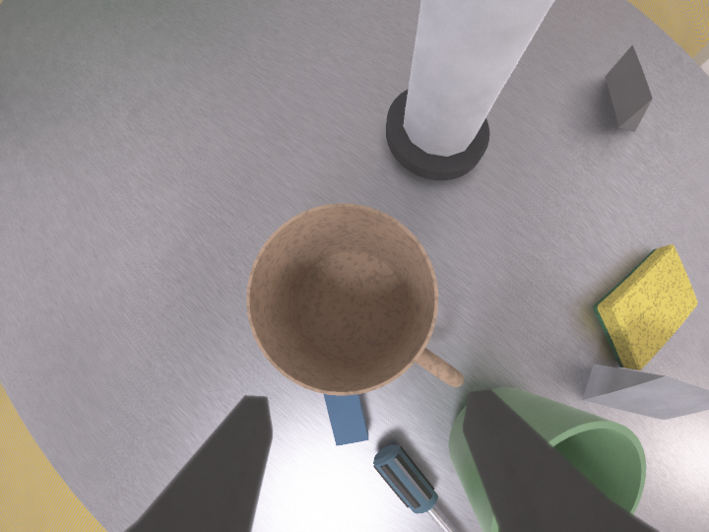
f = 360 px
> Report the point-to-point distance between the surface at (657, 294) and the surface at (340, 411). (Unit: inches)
11.5 in
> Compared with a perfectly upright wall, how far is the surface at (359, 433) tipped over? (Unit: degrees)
90 degrees
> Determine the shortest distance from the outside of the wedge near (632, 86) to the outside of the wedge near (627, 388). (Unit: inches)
9.8 in
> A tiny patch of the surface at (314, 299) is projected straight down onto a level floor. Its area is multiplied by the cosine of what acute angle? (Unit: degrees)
0 degrees
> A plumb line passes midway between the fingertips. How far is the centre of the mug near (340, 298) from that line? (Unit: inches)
1.5 in
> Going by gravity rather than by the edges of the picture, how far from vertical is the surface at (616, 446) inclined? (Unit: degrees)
1 degree
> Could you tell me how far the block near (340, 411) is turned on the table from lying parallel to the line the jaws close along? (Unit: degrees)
78 degrees
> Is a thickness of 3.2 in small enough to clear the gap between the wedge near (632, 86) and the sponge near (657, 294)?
Yes
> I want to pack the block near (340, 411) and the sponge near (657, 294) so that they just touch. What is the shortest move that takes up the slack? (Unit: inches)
8.5 in
